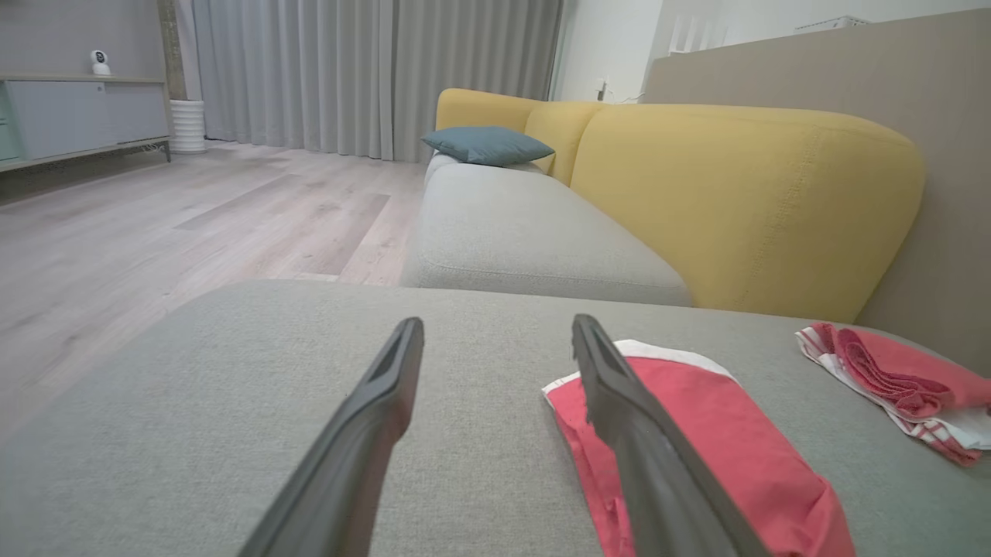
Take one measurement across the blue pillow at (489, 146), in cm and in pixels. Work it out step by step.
Physical span ≈ 58.0 cm
Endpoints: (427, 146), (547, 146)
Apparent span = 547 - 427 = 120 px
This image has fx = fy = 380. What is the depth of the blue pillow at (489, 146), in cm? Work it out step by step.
Depth = focal length × physical span / apparent span = 380 × 58.0 / 120 = 183.7 cm
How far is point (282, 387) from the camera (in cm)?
29.3
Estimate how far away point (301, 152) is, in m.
3.30
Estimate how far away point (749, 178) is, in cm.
67.5
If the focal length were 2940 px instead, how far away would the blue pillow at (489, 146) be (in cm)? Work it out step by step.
Depth = focal length × physical span / apparent span = 2940 × 58.0 / 120 = 1421.0 cm
